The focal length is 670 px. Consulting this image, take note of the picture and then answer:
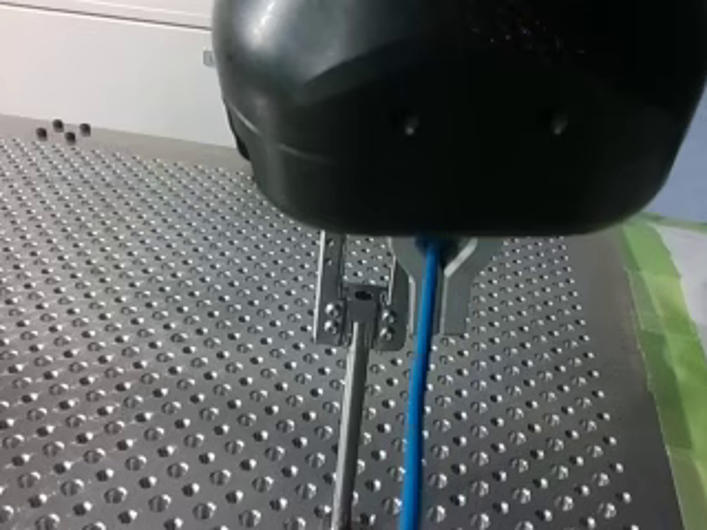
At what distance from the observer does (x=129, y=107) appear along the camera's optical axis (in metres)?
1.190

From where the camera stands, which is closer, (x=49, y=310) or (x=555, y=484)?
(x=555, y=484)

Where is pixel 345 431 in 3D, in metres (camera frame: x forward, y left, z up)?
(0.256, 0.003, -0.064)

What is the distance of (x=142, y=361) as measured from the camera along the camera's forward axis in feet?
1.259

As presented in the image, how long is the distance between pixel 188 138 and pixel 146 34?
174 millimetres

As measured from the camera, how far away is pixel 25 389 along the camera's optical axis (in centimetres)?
35.5

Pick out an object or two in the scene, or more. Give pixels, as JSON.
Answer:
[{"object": "blue cable", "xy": [412, 420]}]

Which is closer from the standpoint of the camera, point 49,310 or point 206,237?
point 49,310

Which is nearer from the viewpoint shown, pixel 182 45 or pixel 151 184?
pixel 151 184

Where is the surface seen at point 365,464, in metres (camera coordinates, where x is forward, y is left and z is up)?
(0.323, -0.006, -0.097)

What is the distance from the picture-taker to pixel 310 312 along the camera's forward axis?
0.445 meters

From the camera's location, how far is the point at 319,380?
1.239ft

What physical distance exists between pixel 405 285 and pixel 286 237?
0.321 metres

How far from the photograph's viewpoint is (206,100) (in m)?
1.150

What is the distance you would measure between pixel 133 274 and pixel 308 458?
8.20 inches

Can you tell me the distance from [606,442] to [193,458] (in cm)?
21.4

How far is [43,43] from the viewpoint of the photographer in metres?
1.180

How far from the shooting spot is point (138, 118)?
1196 mm
